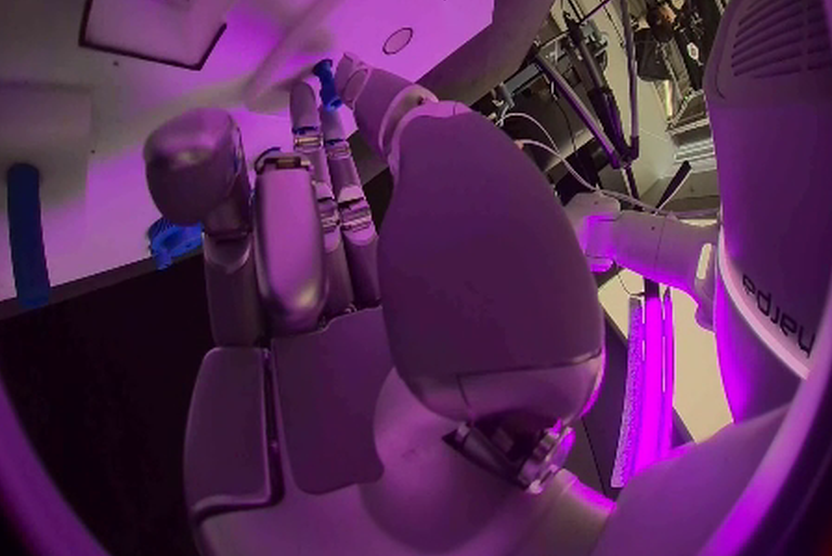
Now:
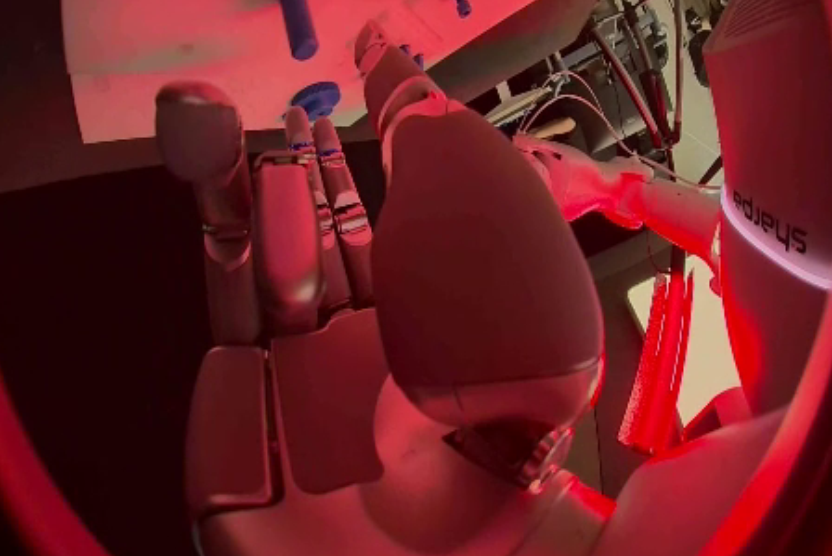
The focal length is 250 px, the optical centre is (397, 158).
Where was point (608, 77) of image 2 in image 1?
[552, 96]
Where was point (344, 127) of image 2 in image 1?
hidden
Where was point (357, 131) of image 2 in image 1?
hidden
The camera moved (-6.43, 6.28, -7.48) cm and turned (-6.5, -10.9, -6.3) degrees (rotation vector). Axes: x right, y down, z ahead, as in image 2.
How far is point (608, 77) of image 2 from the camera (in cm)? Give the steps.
Same point in image 1: (552, 96)
Lens distortion: too large to triangulate
Depth by eye ≈ 111.0 cm
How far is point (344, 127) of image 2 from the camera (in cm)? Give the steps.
Same point in image 1: hidden, so can't triangulate
Depth by eye ≈ 44.4 cm
